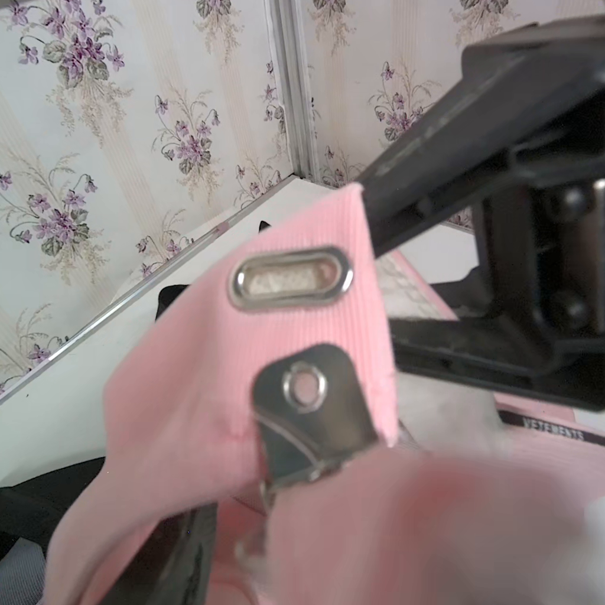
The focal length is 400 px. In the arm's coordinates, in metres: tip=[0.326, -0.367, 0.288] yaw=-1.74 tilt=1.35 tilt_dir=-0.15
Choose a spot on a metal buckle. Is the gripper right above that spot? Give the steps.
Metal buckle: pixel (313, 403)
Going straight down, the gripper lands at: (317, 486)
Error right in the image: about 0.004 m
Error up in the image: about -0.008 m (measured in the arm's xy plane; from this camera angle, the point appears above the landing spot)
Image right, in the arm's axes = (cos(yaw), sin(yaw)) = (cos(-1.74), sin(-1.74)) = (-0.168, -0.986)
Image up, in the arm's axes = (-sin(yaw), cos(yaw)) = (0.986, -0.168)
Move = error right * image right + error up * image up = 0.004 * (-0.168, -0.986) + (-0.008) * (0.986, -0.168) = (-0.009, -0.003) m
Target = tip + move = (0.326, -0.367) + (-0.009, -0.003) = (0.317, -0.370) m
Length of the move = sqrt((-0.009)^2 + (-0.003)^2) = 0.009 m
Lined up (within 0.02 m)? 0.009 < 0.02, so yes
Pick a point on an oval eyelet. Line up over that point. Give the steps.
Oval eyelet: pixel (289, 279)
Going straight down, the gripper lands at: (317, 486)
Error right in the image: about 0.000 m
Error up in the image: about 0.011 m
Image right, in the arm's axes = (cos(yaw), sin(yaw)) = (cos(-1.74), sin(-1.74)) = (-0.168, -0.986)
Image up, in the arm's axes = (-sin(yaw), cos(yaw)) = (0.986, -0.168)
Move = error right * image right + error up * image up = 0.000 * (-0.168, -0.986) + 0.011 * (0.986, -0.168) = (0.011, -0.002) m
Target = tip + move = (0.326, -0.367) + (0.011, -0.002) = (0.337, -0.369) m
Length of the move = sqrt(0.011^2 + (-0.002)^2) = 0.011 m
Lined up already (within 0.02 m)? 0.011 < 0.02, so yes
